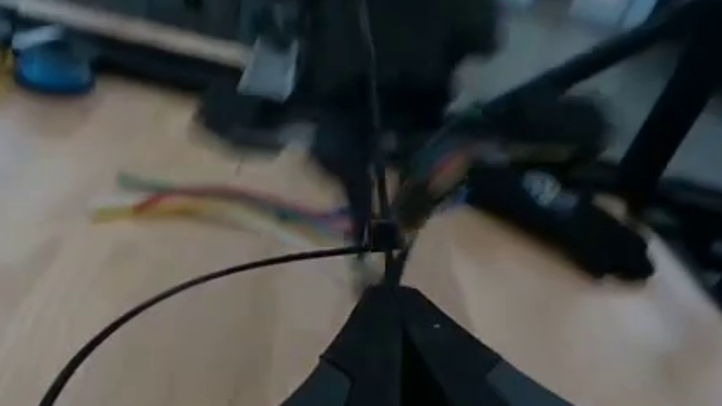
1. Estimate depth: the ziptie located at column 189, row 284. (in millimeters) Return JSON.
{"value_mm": 321}
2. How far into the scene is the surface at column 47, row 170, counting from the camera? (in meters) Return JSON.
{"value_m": 0.376}
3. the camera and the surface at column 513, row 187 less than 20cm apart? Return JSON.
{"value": false}
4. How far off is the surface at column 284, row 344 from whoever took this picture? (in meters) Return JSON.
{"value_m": 0.303}
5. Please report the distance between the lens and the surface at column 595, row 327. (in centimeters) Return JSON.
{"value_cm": 40.3}
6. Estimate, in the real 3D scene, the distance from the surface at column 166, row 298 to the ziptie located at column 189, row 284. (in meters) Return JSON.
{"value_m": 0.018}
